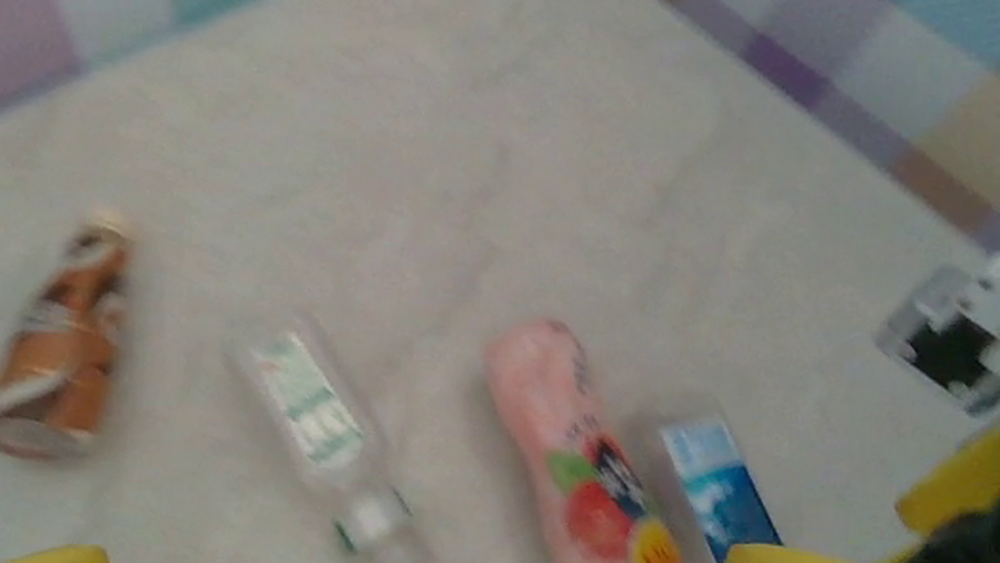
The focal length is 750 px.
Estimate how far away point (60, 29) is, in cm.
57.3
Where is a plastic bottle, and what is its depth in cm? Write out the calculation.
Position in the image: (331, 432)
Opposite edges: (304, 480), (381, 433)
Size in the image = √((381 − 304)² + (480 − 433)²) = 90 px
Physical size ≈ 4.8 cm
Depth = focal length × physical size / size in the image = 750 × 4.8 / 90 = 40.0 cm
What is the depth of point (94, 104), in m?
0.573
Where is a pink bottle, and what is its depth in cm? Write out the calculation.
Position in the image: (615, 552)
Opposite edges: (543, 528), (641, 491)
Size in the image = √((641 − 543)² + (528 − 491)²) = 105 px
Physical size ≈ 5.6 cm
Depth = focal length × physical size / size in the image = 750 × 5.6 / 105 = 40.0 cm
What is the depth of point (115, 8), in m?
0.592
